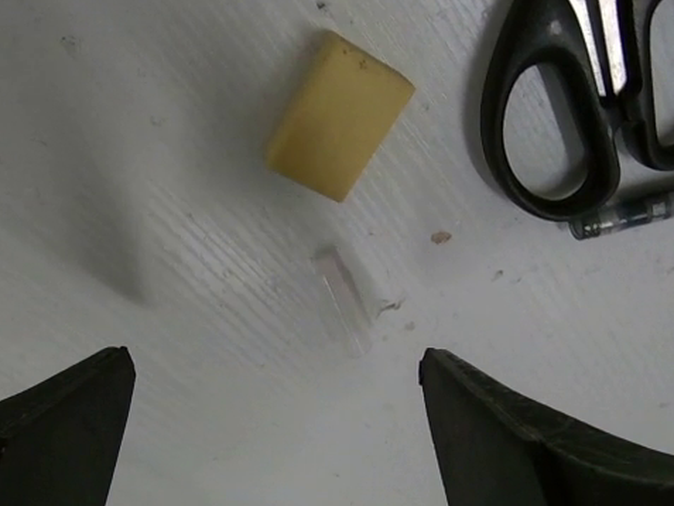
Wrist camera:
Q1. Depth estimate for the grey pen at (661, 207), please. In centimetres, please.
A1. The depth is 15.9 centimetres.

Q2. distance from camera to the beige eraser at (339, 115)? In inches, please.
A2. Its depth is about 5.0 inches.

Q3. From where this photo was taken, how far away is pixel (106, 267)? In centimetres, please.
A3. 14.9 centimetres, roughly.

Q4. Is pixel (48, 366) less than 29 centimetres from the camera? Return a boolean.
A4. true

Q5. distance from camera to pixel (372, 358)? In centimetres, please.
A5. Approximately 18.2 centimetres.

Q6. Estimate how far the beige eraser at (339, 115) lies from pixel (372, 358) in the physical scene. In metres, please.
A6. My estimate is 0.087 metres.

